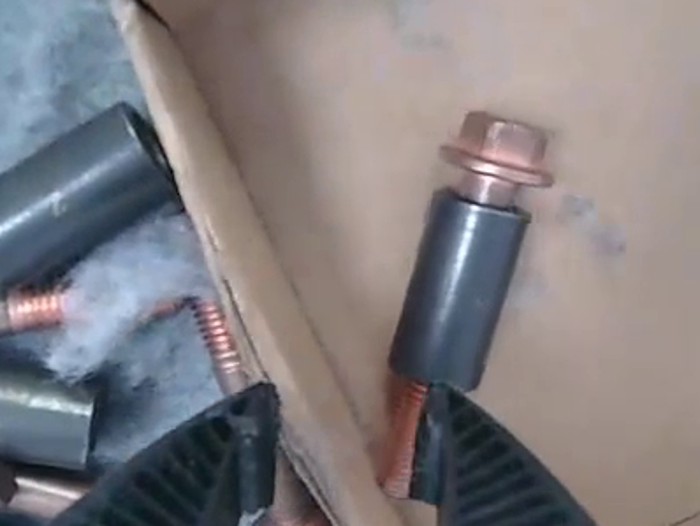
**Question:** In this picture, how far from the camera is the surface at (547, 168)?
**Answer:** About 6.5in.

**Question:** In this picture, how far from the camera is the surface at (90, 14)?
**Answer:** About 5.7in.

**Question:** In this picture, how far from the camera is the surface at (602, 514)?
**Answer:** About 7.3in.

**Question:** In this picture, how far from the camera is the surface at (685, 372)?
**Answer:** About 7.2in.

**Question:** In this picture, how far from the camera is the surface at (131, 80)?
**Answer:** About 5.8in.

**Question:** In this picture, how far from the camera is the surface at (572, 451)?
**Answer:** About 7.2in.

